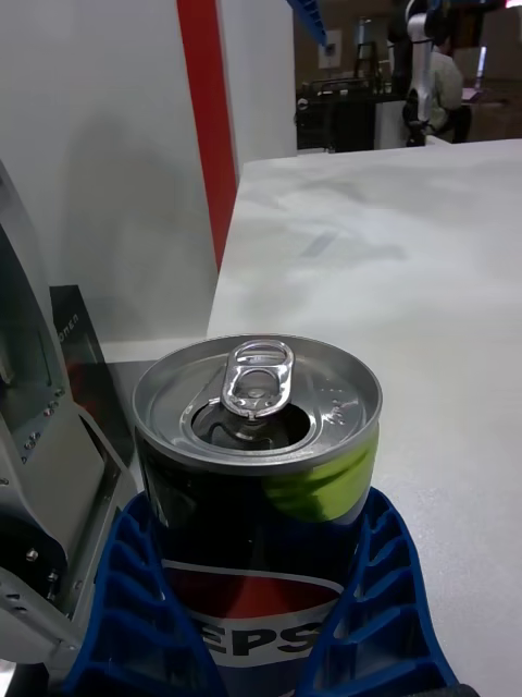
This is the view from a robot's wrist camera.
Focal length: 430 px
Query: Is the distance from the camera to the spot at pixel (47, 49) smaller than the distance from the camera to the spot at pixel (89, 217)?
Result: yes
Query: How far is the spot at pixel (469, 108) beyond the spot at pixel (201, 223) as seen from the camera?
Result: ~2475mm
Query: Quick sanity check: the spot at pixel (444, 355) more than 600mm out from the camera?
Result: no
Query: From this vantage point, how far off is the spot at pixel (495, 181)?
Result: ~619mm
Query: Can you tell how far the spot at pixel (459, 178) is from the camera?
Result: ~653mm
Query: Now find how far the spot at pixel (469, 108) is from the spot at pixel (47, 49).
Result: ~3749mm
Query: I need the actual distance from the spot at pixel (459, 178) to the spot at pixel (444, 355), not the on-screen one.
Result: ~497mm
